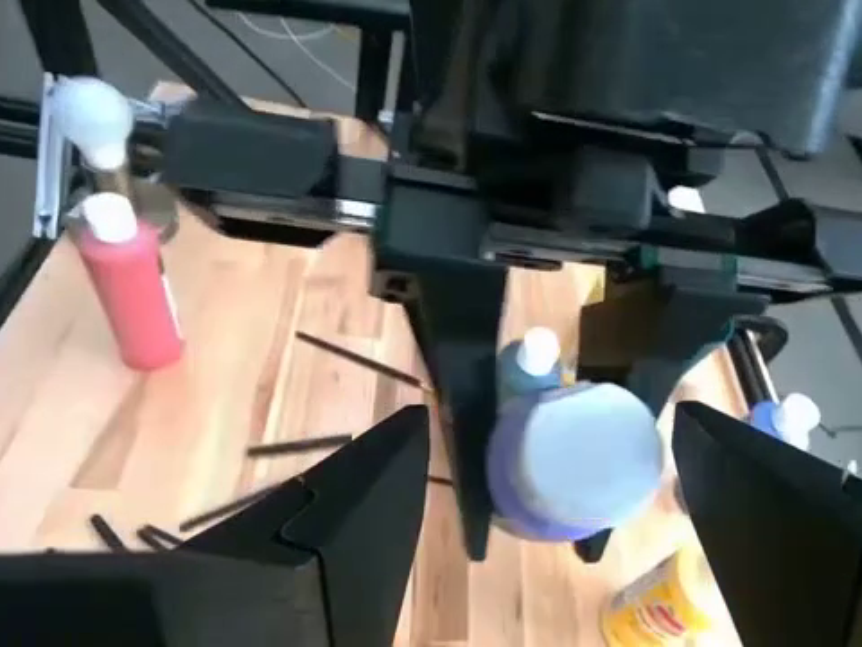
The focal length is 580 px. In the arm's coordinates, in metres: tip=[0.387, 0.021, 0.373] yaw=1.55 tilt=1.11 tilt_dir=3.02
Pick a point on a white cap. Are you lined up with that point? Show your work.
White cap: pixel (106, 207)
Going straight down, the gripper lands at: (563, 422)
Gap right in the image ≈ -0.248 m
Gap up in the image ≈ 0.262 m
Image right, in the arm's axes = (cos(yaw), sin(yaw)) = (cos(1.55), sin(1.55)) = (0.021, 1.000)
Image up, in the arm's axes = (-sin(yaw), cos(yaw)) = (-1.000, 0.021)
Move = gap right * image right + gap up * image up = -0.248 * (0.021, 1.000) + 0.262 * (-1.000, 0.021) = (-0.267, -0.242) m
Goal = tip + move = (0.387, 0.021) + (-0.267, -0.242) = (0.120, -0.221) m
Length of the move = sqrt((-0.267)^2 + (-0.242)^2) = 0.360 m
Lined up (within 0.02 m)? 0.360 >= 0.02, so no
